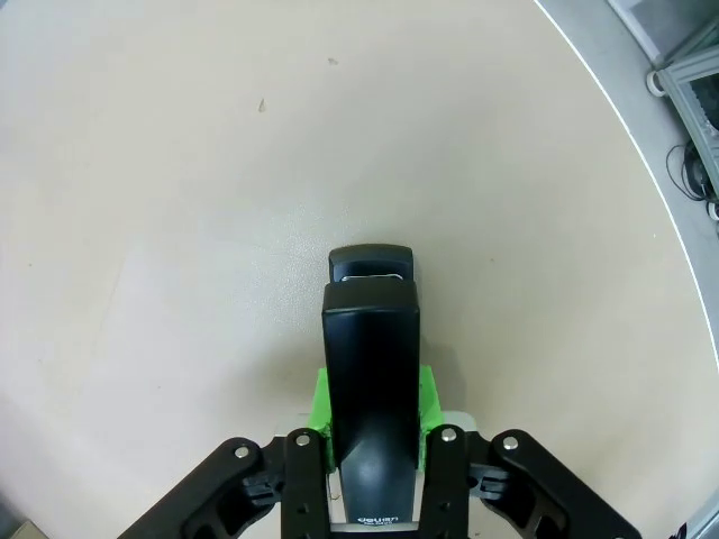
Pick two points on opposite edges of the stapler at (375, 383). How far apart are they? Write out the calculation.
Physical size ≈ 2.6 cm
Opposite edges: (328, 385), (419, 383)
Apparent size = √((419 − 328)² + (385 − 383)²) = 91 px
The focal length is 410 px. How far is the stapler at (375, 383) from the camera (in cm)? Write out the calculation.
Depth = focal length × physical size / apparent size = 410 × 2.6 / 91 = 11.7 cm
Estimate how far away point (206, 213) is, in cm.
15.7
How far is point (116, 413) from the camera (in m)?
0.17
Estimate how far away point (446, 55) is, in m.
0.15
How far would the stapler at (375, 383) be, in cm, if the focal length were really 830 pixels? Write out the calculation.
Depth = focal length × physical size / apparent size = 830 × 2.6 / 91 = 23.7 cm
